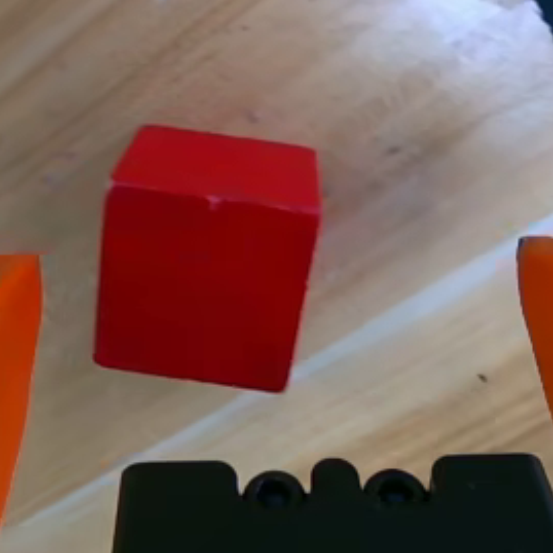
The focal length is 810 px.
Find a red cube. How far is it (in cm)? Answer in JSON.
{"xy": [212, 216], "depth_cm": 14.7}
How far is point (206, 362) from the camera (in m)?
0.159
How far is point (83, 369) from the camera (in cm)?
21.0
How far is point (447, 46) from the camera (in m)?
0.173
